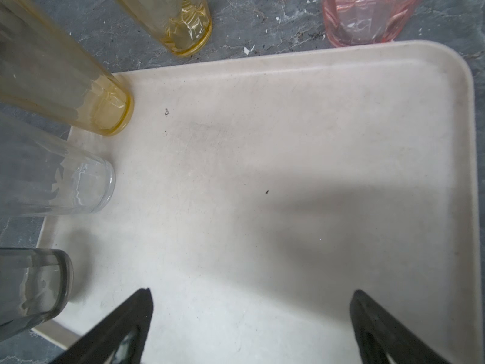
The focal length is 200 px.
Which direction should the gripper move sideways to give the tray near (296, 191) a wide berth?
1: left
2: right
1
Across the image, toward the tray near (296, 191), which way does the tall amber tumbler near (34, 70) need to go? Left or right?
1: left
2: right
2
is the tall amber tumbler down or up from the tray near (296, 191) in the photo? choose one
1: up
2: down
1
